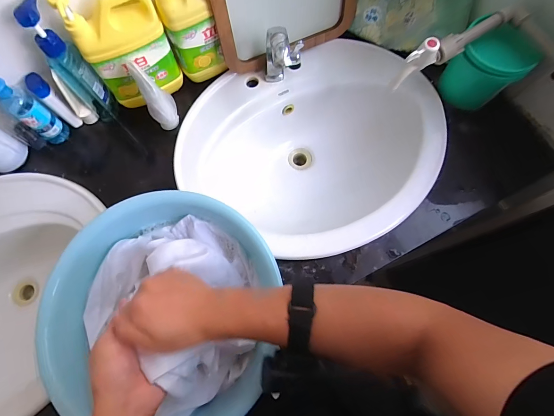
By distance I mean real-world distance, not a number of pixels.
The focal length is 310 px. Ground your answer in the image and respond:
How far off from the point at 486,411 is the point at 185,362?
0.282m

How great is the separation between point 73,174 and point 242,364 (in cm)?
49.9

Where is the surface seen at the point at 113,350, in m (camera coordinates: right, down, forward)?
(-0.165, 0.143, 0.307)

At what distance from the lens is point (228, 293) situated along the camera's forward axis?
13.38 inches

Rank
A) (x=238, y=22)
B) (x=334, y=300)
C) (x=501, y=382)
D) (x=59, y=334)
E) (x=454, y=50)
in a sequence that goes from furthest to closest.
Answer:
(x=238, y=22)
(x=454, y=50)
(x=59, y=334)
(x=334, y=300)
(x=501, y=382)

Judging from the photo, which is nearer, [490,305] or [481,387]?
[481,387]

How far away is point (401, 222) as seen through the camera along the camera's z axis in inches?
23.52

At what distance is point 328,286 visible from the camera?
1.120ft

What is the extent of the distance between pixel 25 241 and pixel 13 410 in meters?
0.331

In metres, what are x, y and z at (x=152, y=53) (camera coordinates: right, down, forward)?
(-0.229, -0.284, 0.545)

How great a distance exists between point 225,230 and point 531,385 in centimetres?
39.0

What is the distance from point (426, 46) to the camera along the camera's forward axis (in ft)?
1.614

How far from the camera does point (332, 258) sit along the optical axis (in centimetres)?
57.7

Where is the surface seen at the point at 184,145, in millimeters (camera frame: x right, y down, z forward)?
(-192, -129, 621)

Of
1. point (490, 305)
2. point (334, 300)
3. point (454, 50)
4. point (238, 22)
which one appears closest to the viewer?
point (334, 300)

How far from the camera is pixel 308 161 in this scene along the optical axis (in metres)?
0.780

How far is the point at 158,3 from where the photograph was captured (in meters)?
0.493

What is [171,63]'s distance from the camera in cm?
60.0

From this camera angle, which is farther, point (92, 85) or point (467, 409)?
point (92, 85)

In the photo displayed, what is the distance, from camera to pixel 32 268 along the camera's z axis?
661mm

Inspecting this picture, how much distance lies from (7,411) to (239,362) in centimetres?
51.8

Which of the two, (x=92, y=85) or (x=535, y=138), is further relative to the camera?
(x=535, y=138)

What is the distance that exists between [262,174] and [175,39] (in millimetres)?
346
